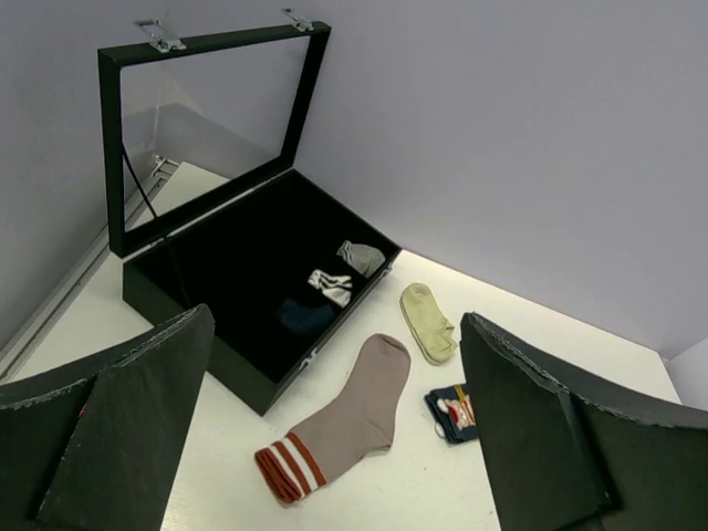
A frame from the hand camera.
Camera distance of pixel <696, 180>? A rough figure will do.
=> Estimated at 27 in.
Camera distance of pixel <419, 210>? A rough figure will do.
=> Estimated at 32 in.
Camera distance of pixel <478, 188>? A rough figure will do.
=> Estimated at 30 in.
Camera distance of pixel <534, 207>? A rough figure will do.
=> Estimated at 30 in.
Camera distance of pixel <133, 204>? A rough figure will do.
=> Estimated at 20 in.
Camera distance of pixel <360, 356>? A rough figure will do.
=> Estimated at 25 in.
